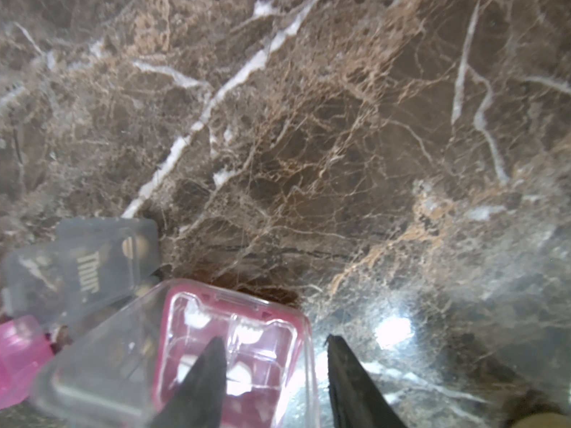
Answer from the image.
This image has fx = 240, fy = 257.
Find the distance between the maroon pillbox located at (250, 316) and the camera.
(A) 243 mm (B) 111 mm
B
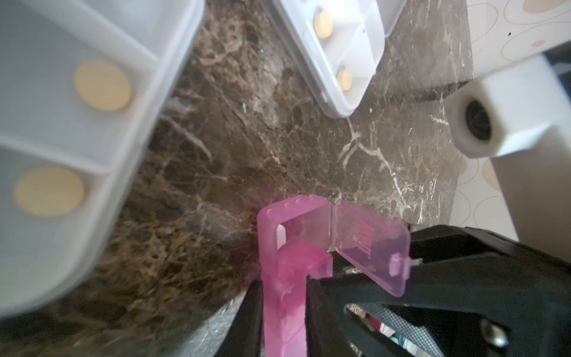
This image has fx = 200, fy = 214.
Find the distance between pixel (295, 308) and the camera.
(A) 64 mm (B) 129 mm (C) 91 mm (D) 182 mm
C
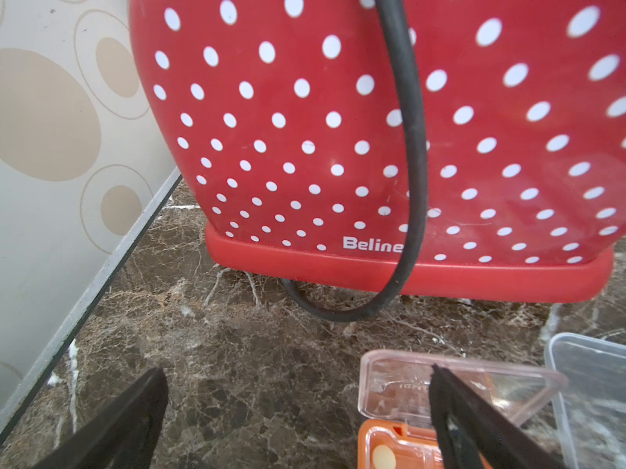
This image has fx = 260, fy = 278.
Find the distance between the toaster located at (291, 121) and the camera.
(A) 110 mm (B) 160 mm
A
